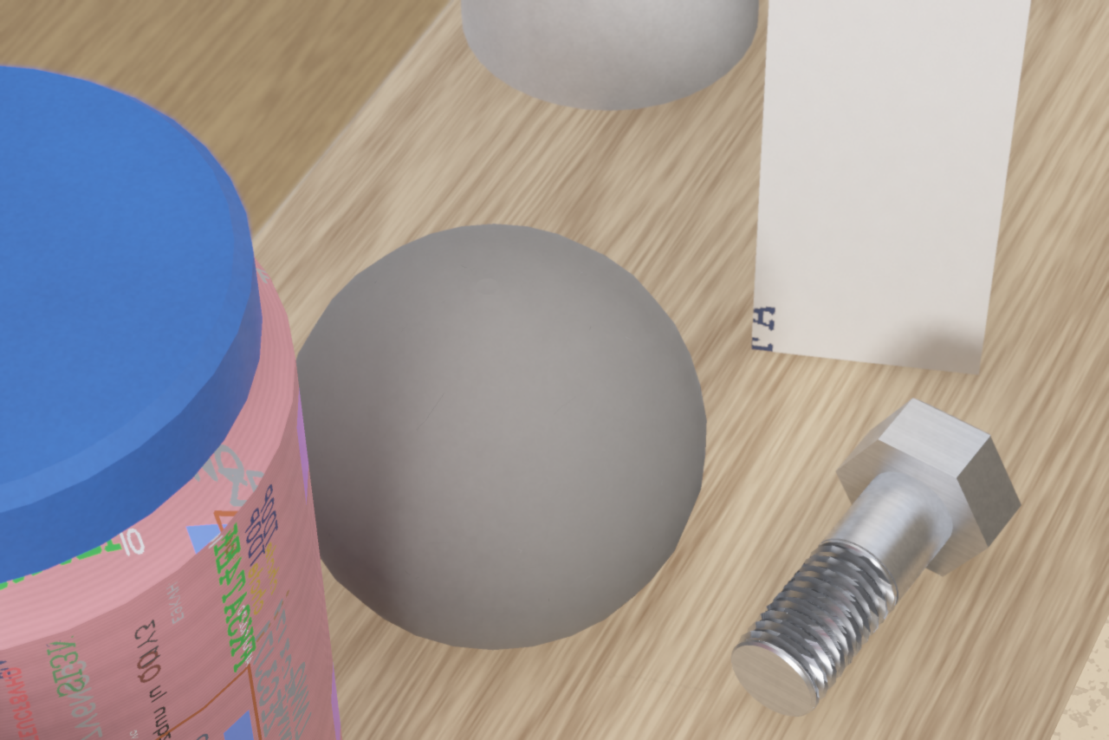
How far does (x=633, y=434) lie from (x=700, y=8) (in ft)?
0.464

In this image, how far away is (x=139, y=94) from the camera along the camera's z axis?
5.444 feet

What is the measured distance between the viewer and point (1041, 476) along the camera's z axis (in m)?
0.473

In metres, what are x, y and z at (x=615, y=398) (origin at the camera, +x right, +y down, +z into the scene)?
(0.009, 0.004, 0.409)

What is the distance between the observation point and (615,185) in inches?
20.65

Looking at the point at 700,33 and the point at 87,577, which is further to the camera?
the point at 700,33

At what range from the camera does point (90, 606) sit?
0.997 ft

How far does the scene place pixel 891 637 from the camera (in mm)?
450

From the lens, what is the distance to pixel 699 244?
513mm

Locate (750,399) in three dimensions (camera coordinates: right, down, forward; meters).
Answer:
(0.034, 0.005, 0.486)

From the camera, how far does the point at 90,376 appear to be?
0.301 m

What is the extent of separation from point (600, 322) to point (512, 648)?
0.065 meters

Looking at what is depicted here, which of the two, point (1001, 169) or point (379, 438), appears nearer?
point (379, 438)

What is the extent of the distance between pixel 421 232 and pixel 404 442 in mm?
117

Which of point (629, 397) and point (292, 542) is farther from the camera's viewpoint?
point (629, 397)

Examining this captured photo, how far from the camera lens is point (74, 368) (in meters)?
0.302

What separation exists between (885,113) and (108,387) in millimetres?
185
